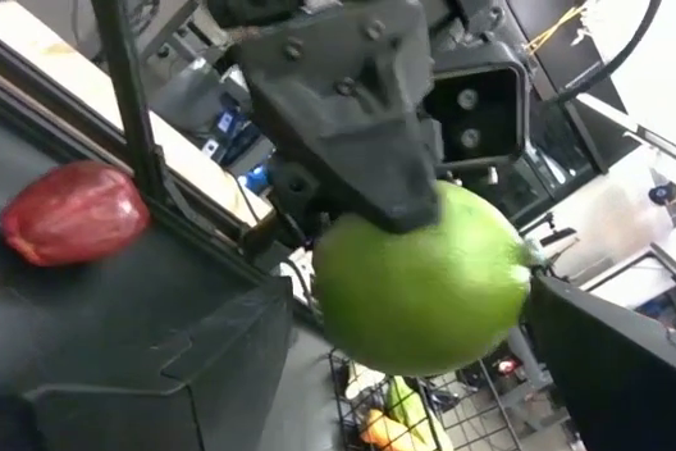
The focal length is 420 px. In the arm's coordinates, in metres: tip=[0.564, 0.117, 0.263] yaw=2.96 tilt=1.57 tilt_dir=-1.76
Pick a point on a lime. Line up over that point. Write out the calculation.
Lime: pixel (416, 295)
Spot straight below the gripper: (424, 297)
Gap right in the image ≈ -0.003 m
Gap up in the image ≈ -0.004 m
Image right, in the arm's axes = (cos(yaw), sin(yaw)) = (cos(2.96), sin(2.96)) = (-0.984, 0.181)
Image up, in the arm's axes = (-sin(yaw), cos(yaw)) = (-0.181, -0.984)
Move = gap right · image right + gap up · image up = -0.003 · (-0.984, 0.181) + (-0.004) · (-0.181, -0.984) = (0.004, 0.003) m
Goal = tip + move = (0.564, 0.117) + (0.004, 0.003) = (0.568, 0.120) m
Length of the move = √(0.004² + 0.003²) = 0.005 m
Lined up to begin with (within 0.02 m)? 0.005 < 0.02, so yes
